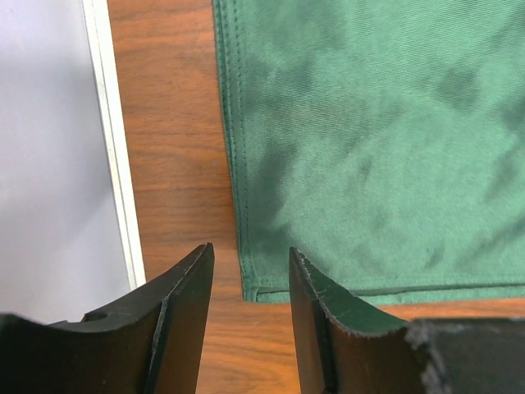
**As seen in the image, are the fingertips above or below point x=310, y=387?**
Above

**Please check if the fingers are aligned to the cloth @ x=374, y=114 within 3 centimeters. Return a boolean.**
False

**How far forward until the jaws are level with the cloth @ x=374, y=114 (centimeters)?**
4.9

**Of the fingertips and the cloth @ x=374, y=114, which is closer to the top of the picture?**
The cloth @ x=374, y=114

